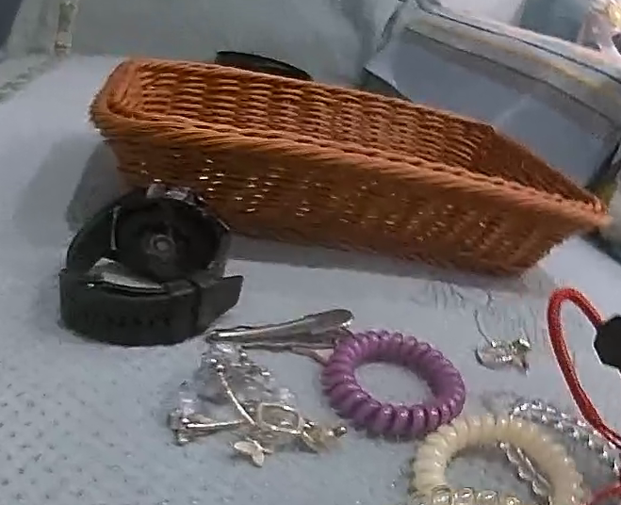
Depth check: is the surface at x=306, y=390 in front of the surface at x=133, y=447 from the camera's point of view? No
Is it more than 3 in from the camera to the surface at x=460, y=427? Yes
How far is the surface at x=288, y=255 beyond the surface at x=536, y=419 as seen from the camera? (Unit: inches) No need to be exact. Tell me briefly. I'd say 3 in.
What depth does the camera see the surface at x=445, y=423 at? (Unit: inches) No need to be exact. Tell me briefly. Roughly 7 in from the viewpoint.
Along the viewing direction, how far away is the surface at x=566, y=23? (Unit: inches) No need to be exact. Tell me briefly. The camera is 52 in from the surface at x=566, y=23.
